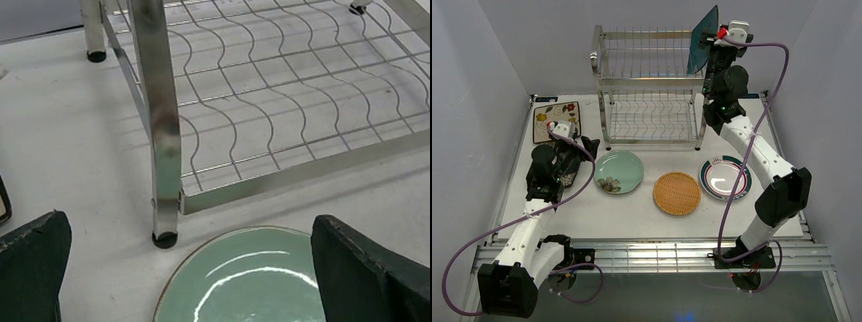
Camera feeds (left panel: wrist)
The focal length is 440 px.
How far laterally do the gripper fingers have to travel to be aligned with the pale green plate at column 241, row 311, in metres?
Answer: 0.036 m right, roughly.
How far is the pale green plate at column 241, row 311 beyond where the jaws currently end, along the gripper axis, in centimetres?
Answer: Close to 6.4 cm.
